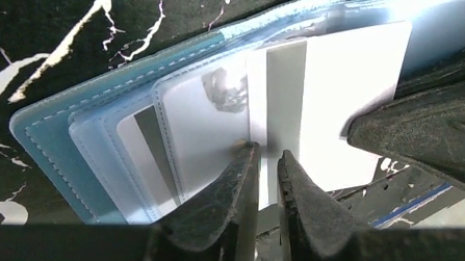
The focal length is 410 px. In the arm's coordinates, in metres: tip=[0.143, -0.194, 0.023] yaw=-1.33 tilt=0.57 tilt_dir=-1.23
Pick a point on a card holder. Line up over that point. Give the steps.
Card holder: pixel (40, 126)
Where the gripper would land: (265, 152)
Gap right in the picture ≈ -0.059 m
Gap up in the picture ≈ 0.045 m
Picture right, in the arm's axes = (cos(yaw), sin(yaw)) = (cos(-1.33), sin(-1.33)) = (0.238, -0.971)
Picture up, in the arm's axes = (-sin(yaw), cos(yaw)) = (0.971, 0.238)
Move = gap right × picture right + gap up × picture up = -0.059 × (0.238, -0.971) + 0.045 × (0.971, 0.238) = (0.030, 0.068) m
Goal = tip + move = (0.143, -0.194) + (0.030, 0.068) = (0.173, -0.126) m
Length of the move = √(0.030² + 0.068²) = 0.074 m
Lined up already (within 0.02 m)? 0.074 ≥ 0.02, so no
